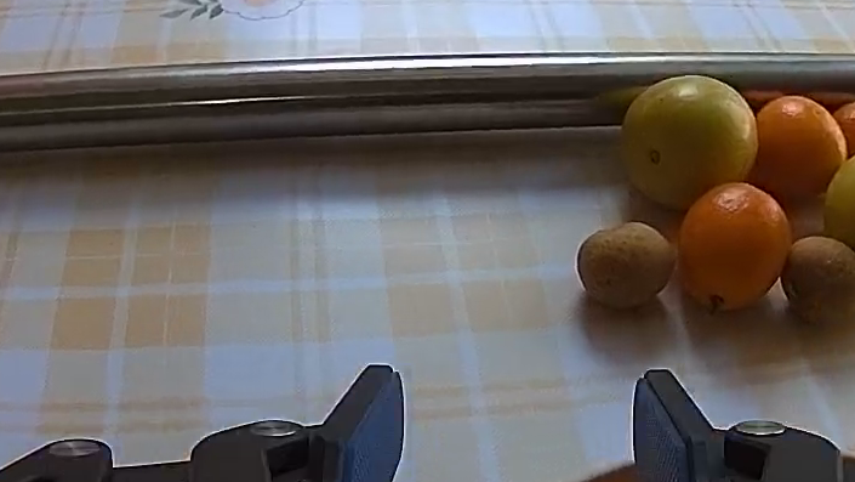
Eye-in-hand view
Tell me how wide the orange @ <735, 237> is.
I'd estimate 0.036 m.
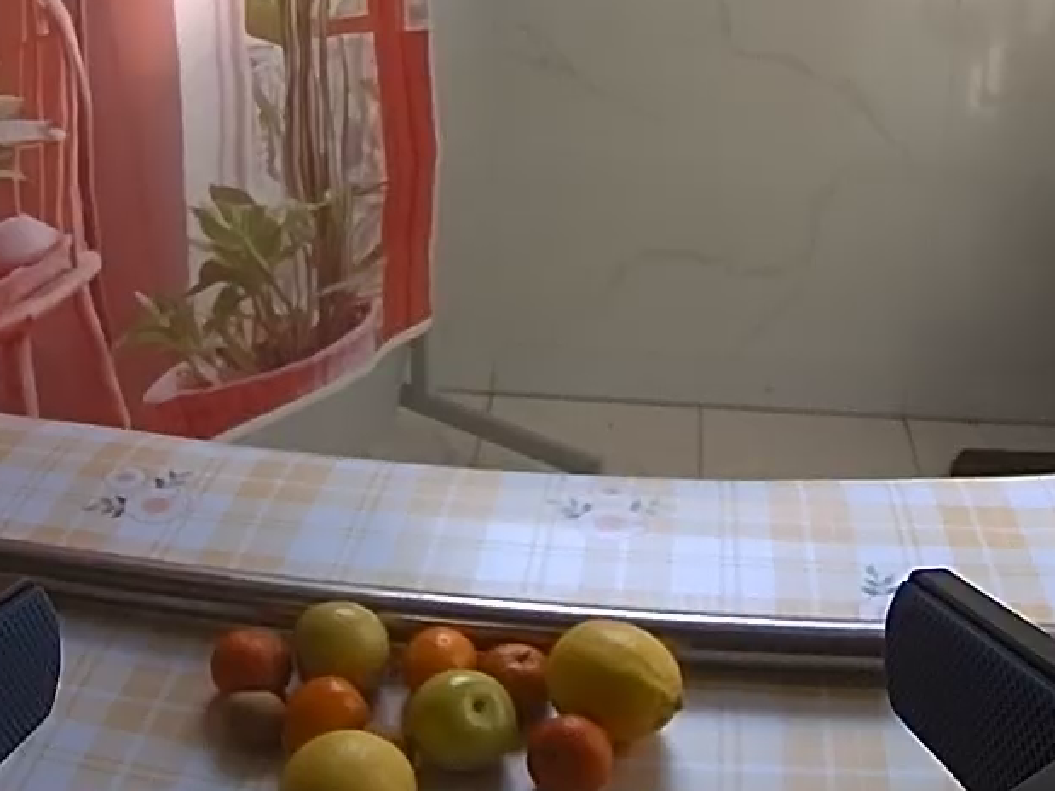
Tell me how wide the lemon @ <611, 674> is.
I'd estimate 0.062 m.
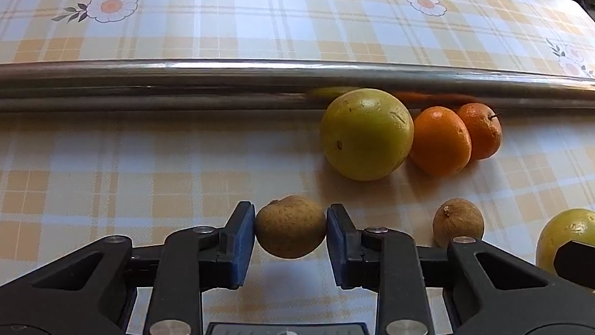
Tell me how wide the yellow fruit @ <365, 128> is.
I'd estimate 0.047 m.
